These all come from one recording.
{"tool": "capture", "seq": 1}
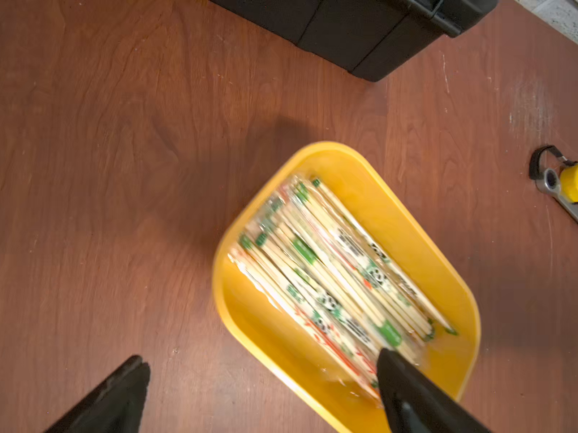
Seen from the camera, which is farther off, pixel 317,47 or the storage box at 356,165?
Pixel 317,47.

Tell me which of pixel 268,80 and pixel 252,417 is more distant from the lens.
Pixel 268,80.

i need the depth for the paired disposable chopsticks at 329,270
24.1 centimetres.

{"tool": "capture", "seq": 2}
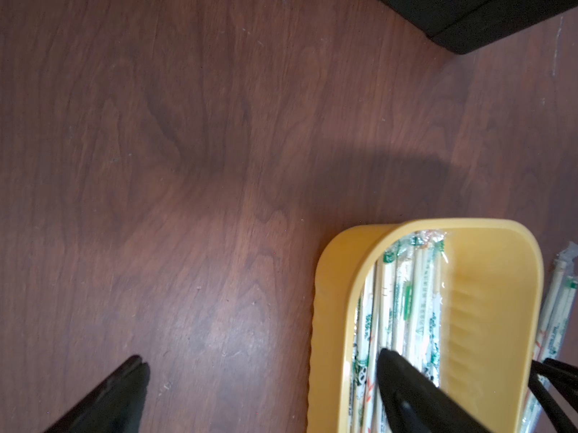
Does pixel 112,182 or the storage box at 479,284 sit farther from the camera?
The storage box at 479,284.

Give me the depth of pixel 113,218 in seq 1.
18.4 centimetres.

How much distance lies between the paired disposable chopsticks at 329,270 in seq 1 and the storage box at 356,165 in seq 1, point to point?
9.6 centimetres.

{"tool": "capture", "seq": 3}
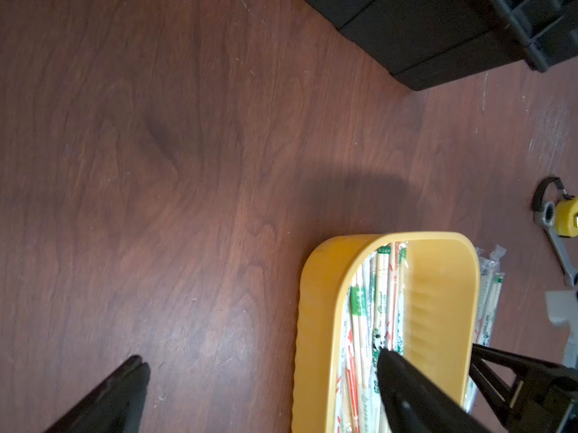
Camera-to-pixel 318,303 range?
18.1 centimetres.

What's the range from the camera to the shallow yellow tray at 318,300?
18.2 centimetres.

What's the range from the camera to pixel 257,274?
19.9 centimetres.

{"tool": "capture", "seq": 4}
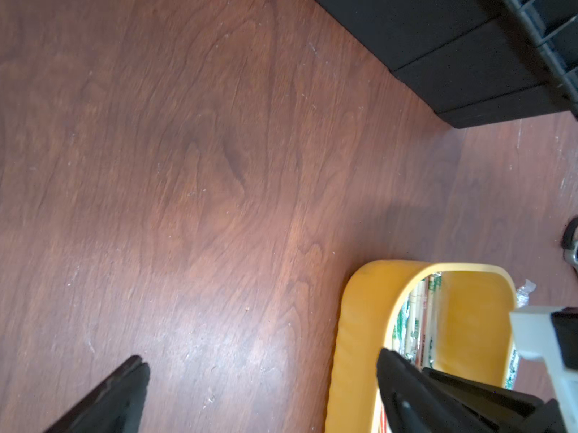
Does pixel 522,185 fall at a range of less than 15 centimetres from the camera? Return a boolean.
False

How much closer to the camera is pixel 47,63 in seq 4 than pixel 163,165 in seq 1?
7.8 centimetres.

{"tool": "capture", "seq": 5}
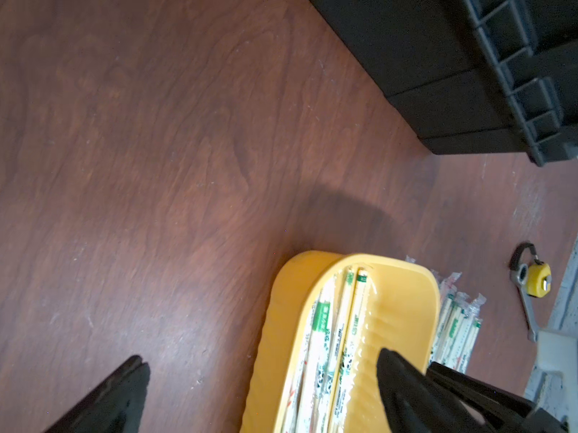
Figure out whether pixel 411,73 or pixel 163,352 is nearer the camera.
Pixel 163,352.

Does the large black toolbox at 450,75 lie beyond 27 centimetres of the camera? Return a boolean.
False

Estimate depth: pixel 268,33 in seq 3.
18.4 centimetres.

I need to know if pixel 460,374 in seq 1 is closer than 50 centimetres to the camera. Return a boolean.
True

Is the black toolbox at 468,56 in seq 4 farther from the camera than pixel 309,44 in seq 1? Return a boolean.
False

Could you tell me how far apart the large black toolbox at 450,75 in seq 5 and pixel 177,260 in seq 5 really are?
24.9 centimetres.

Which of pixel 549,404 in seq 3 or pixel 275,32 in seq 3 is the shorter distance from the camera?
Pixel 275,32 in seq 3.

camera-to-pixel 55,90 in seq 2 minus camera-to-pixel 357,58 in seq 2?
-6.6 centimetres.

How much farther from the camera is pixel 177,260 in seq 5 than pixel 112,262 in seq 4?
2.4 centimetres.

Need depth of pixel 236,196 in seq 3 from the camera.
18.4 centimetres.

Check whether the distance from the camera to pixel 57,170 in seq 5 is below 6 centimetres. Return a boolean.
False

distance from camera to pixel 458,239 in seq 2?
22.3 centimetres.

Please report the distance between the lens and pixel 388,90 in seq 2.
20.7 centimetres.

